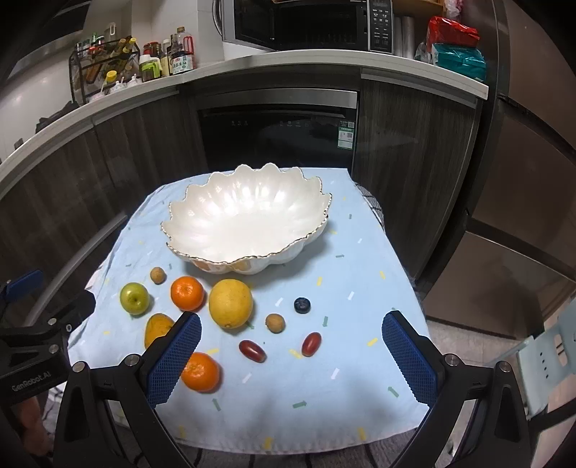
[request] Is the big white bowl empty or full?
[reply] Empty
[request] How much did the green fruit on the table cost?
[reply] The photo can't show what the green fruit cost.
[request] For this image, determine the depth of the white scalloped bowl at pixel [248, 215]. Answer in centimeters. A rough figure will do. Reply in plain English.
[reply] The depth is 42 cm.
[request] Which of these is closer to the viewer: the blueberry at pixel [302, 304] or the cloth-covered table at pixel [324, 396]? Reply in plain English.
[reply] The cloth-covered table is the nearer one.
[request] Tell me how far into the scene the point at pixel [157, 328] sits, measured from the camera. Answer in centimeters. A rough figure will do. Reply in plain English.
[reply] About 22 cm.
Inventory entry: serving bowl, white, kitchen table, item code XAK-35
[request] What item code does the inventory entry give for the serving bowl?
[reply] XAK-35
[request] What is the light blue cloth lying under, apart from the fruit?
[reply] A white bowl with a wavy rim
